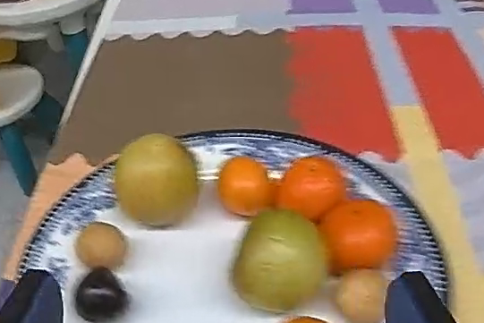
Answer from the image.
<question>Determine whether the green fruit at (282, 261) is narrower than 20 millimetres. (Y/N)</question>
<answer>N</answer>
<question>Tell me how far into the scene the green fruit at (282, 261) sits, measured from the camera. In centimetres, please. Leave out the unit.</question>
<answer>23</answer>
